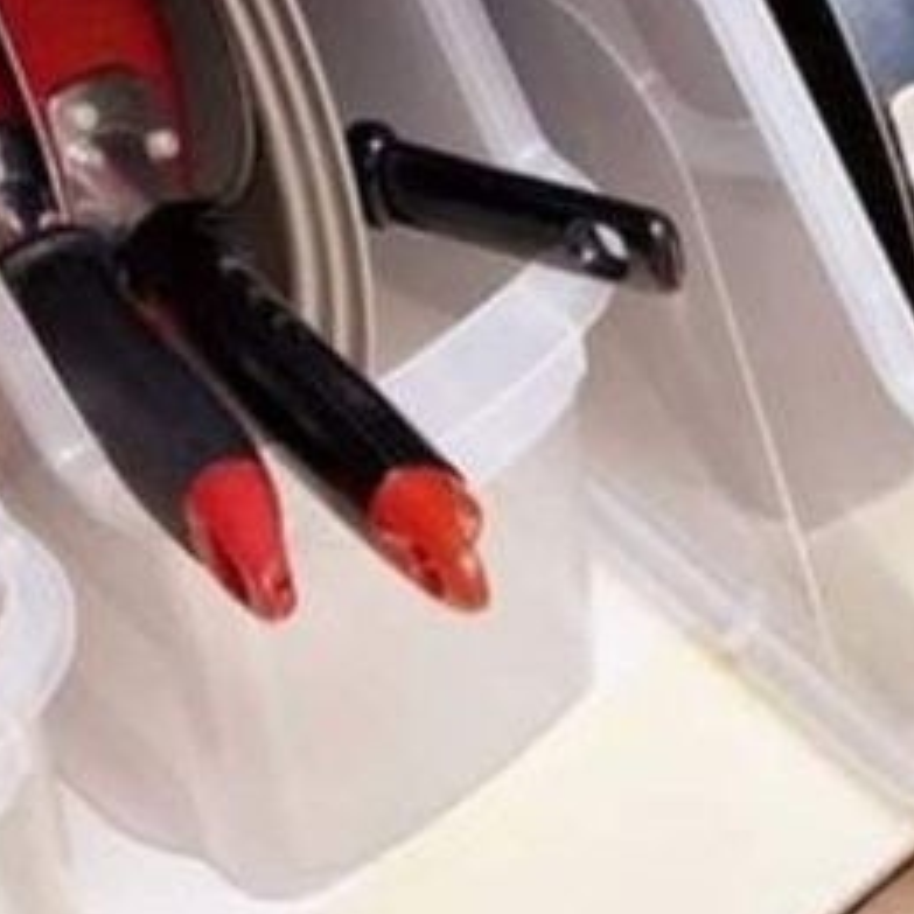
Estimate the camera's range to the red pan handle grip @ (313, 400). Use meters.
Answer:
1.540
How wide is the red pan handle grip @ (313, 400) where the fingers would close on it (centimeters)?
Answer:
3.0
